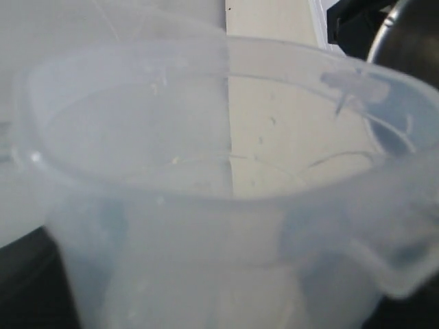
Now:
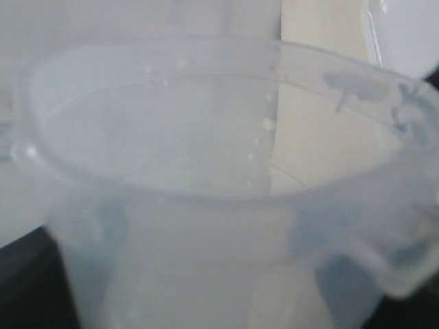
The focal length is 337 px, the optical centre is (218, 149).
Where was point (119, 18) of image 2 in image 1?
out of view
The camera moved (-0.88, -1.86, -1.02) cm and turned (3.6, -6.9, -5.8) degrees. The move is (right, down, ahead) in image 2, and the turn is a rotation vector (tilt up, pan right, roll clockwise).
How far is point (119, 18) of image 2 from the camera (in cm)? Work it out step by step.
Match in image 1: out of view, so can't triangulate
Depth: about 56.9 cm
